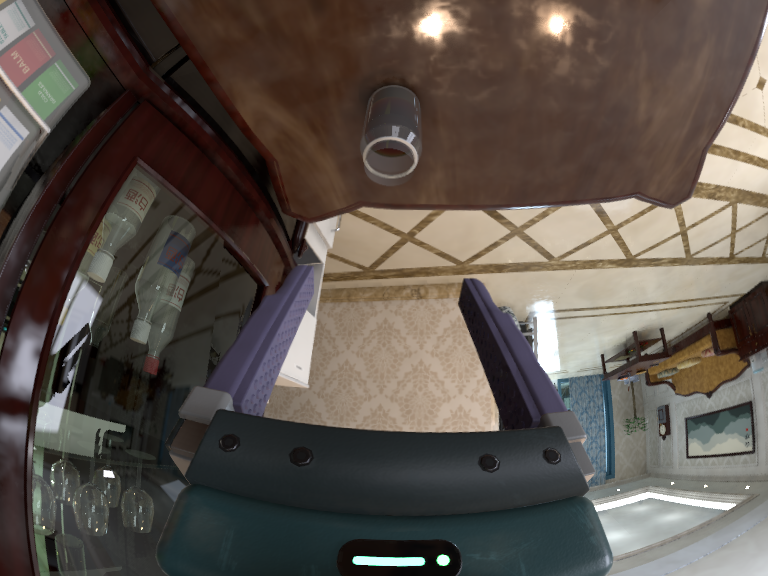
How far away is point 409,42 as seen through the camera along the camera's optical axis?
268 mm

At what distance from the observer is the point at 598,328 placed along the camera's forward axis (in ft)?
10.368

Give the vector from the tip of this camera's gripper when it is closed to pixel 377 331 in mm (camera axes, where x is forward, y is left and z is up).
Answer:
(2183, 52, -333)

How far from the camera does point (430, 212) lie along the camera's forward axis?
65.84 inches

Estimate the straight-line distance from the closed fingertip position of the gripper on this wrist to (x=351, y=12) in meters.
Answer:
0.301

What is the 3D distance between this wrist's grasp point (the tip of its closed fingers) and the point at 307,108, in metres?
0.317

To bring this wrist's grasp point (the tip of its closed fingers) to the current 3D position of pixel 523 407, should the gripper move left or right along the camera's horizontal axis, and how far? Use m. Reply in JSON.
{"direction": "right", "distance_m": 0.040}

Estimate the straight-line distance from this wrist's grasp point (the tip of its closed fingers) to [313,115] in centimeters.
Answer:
31.7

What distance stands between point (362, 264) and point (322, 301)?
0.578 meters

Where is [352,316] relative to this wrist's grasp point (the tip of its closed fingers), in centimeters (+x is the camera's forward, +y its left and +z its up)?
(228.7, 25.3, -22.8)

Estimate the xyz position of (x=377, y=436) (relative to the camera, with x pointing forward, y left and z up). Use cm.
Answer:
(5.8, 0.1, -3.0)

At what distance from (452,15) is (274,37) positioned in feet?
0.654

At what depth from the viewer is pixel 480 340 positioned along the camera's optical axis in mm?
128

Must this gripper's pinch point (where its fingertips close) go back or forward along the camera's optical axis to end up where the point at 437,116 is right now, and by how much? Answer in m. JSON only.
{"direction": "forward", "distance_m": 0.190}

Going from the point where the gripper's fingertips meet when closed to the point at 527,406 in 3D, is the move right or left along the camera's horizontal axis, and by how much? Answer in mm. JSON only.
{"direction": "right", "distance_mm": 41}

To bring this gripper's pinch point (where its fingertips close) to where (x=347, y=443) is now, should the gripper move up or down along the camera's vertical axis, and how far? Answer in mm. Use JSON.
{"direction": "down", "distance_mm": 32}

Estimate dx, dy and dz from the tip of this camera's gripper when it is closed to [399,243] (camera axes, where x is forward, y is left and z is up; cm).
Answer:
(178.9, -9.6, 28.1)

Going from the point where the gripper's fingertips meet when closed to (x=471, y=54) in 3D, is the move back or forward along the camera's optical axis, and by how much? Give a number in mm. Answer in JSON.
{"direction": "forward", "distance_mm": 105}

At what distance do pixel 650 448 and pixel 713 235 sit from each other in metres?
5.993

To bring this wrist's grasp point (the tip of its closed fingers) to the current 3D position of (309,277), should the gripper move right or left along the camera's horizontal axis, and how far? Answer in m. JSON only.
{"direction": "left", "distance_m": 0.040}
